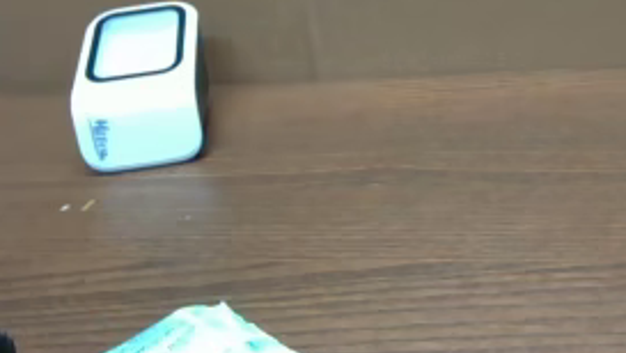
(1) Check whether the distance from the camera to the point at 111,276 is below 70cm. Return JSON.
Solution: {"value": true}
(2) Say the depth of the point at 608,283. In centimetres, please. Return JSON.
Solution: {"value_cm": 37.5}
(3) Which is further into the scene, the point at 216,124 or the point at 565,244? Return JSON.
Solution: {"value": "point at 216,124"}
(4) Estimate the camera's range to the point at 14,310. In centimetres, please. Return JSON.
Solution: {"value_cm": 43.7}
